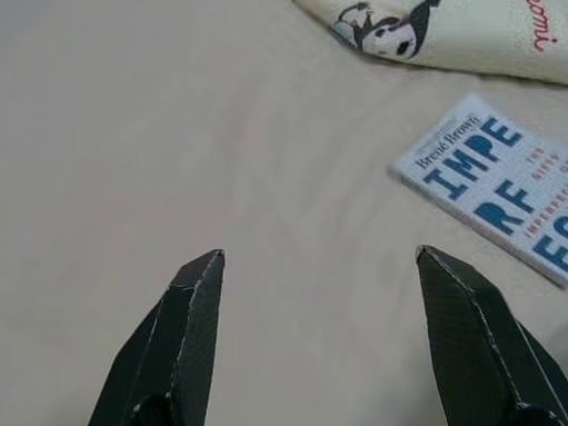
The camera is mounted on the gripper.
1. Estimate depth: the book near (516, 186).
18.1 inches.
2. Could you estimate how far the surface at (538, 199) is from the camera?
17.7 inches.
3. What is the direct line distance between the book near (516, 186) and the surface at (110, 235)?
15.4 inches.
